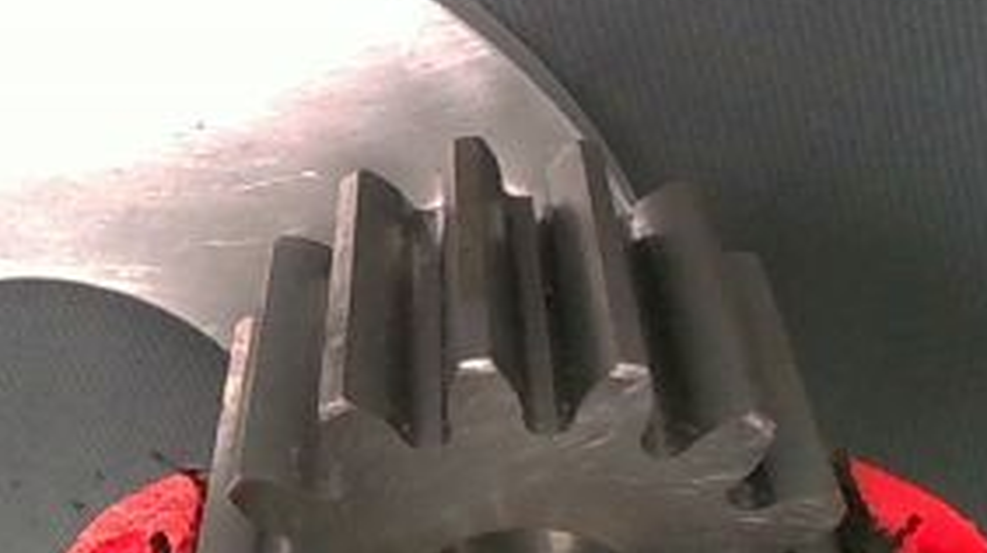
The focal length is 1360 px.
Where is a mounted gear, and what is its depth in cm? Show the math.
Pixel: (530, 474)
Edges: (215, 469), (834, 469)
Size in pixels = 834 - 215 = 619 px
True size ≈ 3.8 cm
Distance = focal length × true size / size in pixels = 1360 × 3.8 / 619 = 8.3 cm
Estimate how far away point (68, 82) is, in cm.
12.7
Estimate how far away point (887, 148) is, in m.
0.136
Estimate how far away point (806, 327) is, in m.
0.147
